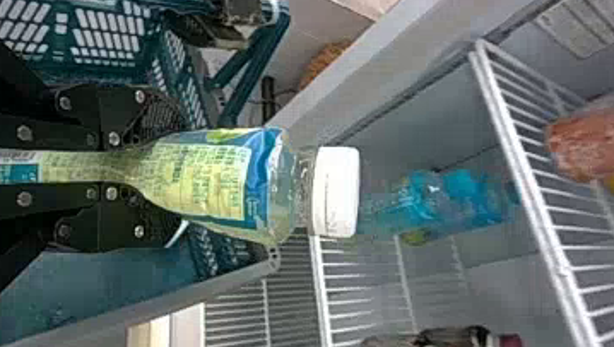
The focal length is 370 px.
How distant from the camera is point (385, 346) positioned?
17.70 inches

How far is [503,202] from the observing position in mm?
522

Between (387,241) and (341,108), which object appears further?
(387,241)

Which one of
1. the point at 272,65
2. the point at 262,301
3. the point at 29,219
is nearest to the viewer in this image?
the point at 29,219

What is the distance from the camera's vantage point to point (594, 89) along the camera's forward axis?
20.12 inches

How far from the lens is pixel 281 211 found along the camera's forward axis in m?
0.156

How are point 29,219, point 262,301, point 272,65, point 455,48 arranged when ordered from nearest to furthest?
point 29,219, point 455,48, point 262,301, point 272,65

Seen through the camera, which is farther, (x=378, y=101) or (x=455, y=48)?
(x=378, y=101)

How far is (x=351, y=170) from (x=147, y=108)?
92 millimetres

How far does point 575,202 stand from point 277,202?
36.0 cm

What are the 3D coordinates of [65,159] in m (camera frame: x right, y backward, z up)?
(-0.109, -0.165, 0.006)

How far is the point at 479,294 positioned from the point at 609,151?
0.415 m

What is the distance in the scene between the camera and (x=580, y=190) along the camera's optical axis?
0.393m

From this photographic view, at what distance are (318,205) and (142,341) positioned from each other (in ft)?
2.851

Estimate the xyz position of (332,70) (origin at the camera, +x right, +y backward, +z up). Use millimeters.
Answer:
(31, -456, 127)

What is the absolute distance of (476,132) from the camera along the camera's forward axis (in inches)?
22.94

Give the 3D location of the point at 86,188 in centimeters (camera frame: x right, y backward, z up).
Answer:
(-8.3, -13.8, -0.6)

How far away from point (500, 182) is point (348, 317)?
0.354 meters

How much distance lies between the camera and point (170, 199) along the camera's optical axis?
16.1 centimetres

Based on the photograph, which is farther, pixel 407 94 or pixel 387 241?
pixel 387 241

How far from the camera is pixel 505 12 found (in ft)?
1.161

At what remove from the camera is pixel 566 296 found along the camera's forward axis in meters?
0.277

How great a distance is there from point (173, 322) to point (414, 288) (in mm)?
544
